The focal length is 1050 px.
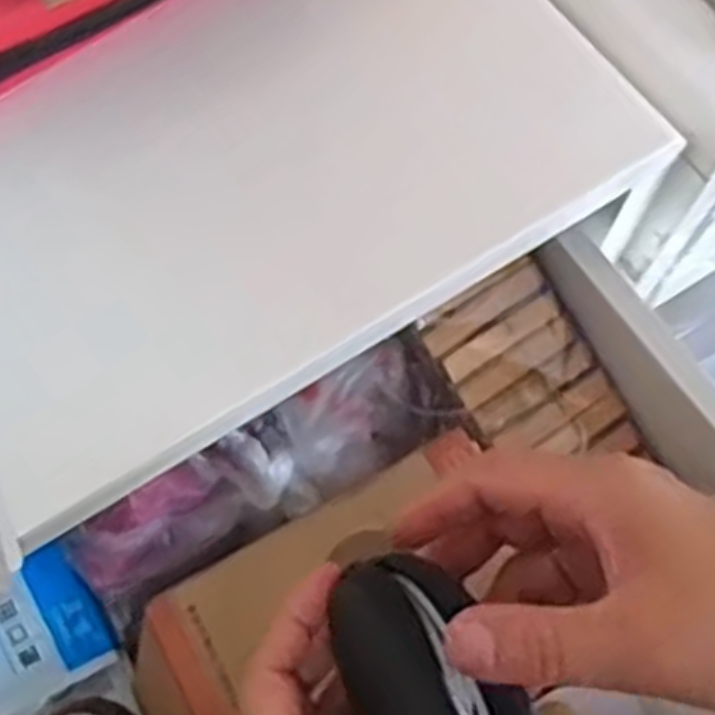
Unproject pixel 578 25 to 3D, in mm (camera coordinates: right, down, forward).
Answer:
(105, -159, 499)

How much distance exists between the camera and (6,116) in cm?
46.2

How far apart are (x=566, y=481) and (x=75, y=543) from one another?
0.247 m

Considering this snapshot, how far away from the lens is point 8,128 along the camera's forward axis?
0.461m

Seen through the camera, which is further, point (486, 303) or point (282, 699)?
point (486, 303)

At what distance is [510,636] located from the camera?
0.999 feet

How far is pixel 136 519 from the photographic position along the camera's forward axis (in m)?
0.480

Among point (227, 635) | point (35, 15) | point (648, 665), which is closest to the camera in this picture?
point (648, 665)

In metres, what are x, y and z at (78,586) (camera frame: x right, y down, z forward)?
(-0.127, 0.103, 0.483)

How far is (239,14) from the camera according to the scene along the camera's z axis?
51.0 centimetres

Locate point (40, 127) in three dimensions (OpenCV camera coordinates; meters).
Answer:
(-0.146, -0.106, 0.469)

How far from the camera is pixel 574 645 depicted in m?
0.304

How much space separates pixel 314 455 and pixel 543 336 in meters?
0.128

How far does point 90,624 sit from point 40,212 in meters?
0.188

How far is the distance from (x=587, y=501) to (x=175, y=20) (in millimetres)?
314

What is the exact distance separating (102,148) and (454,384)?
0.659ft

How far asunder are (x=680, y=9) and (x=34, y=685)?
0.429 meters

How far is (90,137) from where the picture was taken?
1.577 ft

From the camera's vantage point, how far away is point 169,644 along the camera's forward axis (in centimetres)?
46.1

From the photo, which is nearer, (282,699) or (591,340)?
(282,699)

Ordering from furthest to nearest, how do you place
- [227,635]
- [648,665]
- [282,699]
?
[227,635] > [282,699] > [648,665]

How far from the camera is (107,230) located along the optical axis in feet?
1.568

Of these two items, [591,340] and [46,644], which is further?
[591,340]
